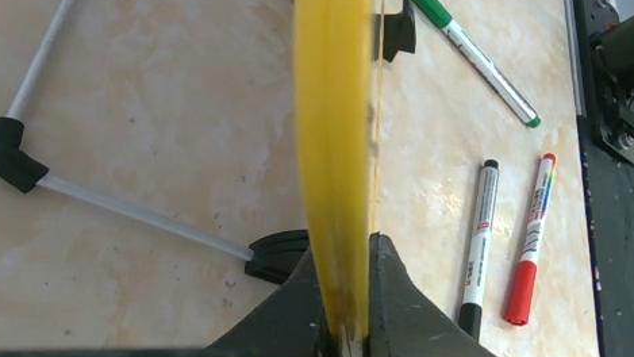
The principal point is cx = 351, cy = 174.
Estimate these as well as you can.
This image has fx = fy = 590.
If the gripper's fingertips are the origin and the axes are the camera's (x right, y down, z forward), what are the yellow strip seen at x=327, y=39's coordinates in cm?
(-0.3, -3.3, -8.8)
